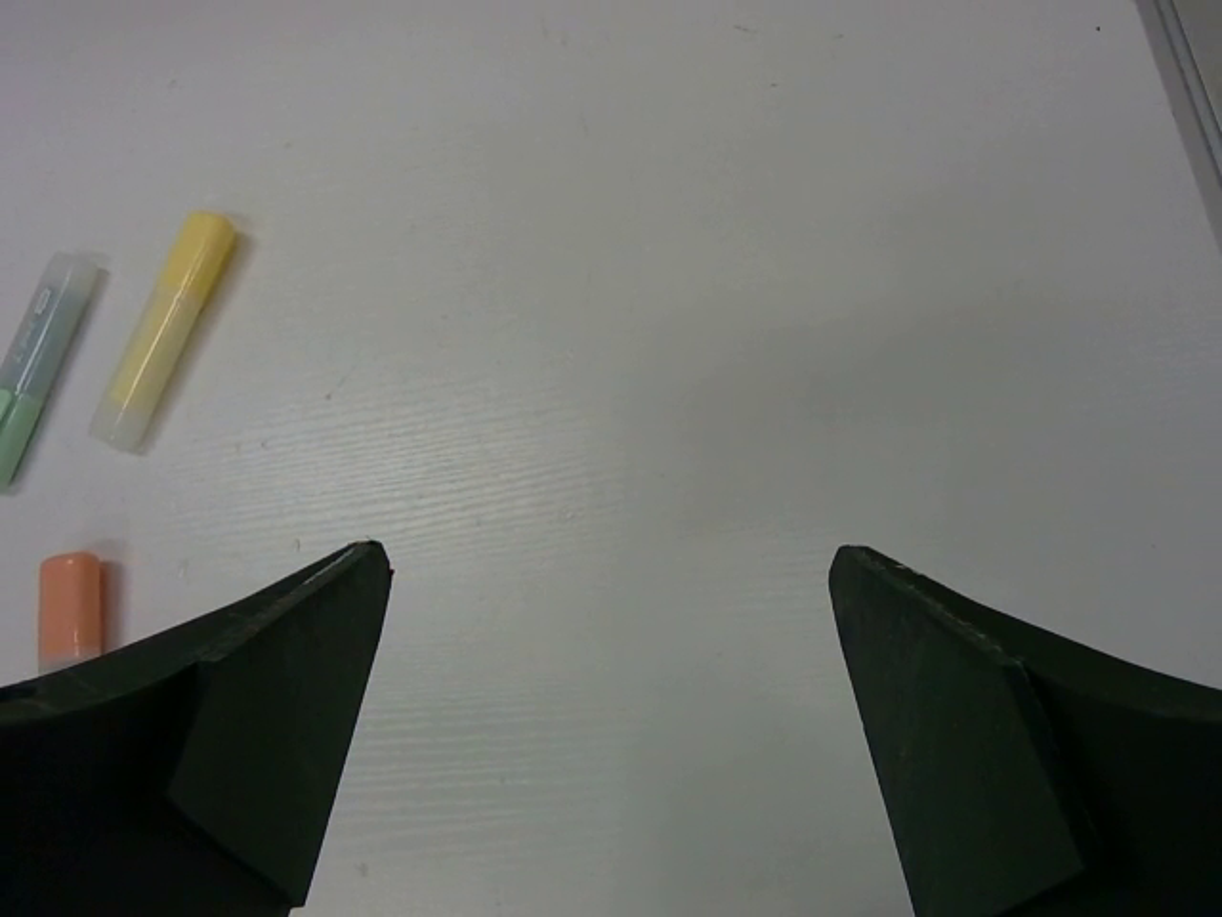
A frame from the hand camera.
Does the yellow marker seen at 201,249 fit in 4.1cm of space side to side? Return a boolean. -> true
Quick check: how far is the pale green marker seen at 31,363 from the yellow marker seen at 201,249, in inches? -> ~3.8in
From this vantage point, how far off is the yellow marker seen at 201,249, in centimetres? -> ~34.7cm
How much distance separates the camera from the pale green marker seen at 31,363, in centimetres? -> ~34.8cm
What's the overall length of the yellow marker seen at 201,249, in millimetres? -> ~116mm
